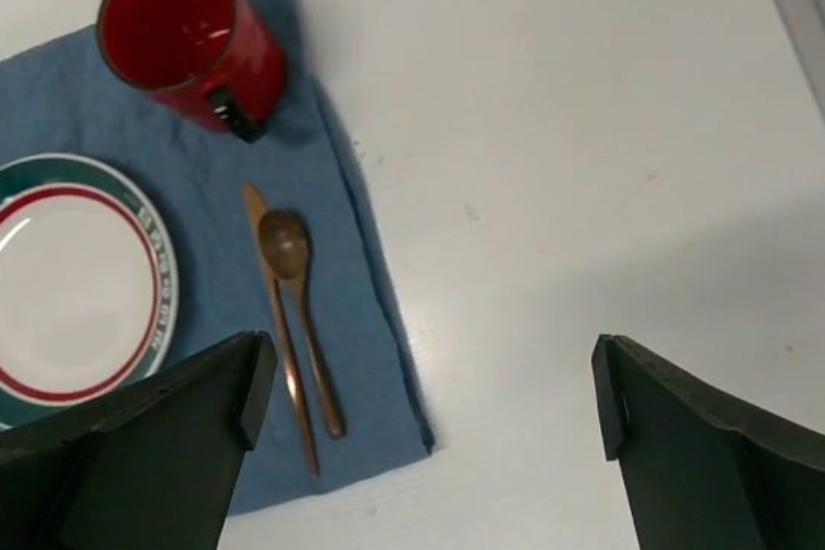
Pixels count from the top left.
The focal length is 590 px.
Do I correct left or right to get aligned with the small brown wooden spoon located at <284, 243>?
left
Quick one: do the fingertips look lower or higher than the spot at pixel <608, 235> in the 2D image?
Lower.
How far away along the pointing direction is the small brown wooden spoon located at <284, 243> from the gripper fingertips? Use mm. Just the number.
192
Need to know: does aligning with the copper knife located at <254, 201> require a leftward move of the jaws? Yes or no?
Yes.
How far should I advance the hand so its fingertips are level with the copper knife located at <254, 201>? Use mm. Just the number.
225
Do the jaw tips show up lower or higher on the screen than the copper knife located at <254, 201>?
Lower.
